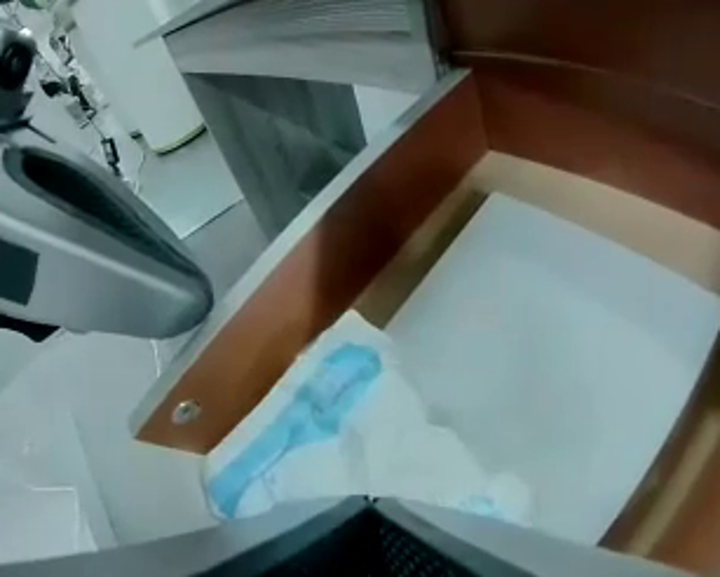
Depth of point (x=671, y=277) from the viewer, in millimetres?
Estimated at 116 millimetres.
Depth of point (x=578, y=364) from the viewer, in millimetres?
Estimated at 117 millimetres.
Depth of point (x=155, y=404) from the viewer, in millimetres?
Estimated at 133 millimetres.
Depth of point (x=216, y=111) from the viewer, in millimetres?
Estimated at 644 millimetres.
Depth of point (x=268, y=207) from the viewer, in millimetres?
Estimated at 840 millimetres.
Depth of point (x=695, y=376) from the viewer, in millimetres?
Estimated at 96 millimetres.
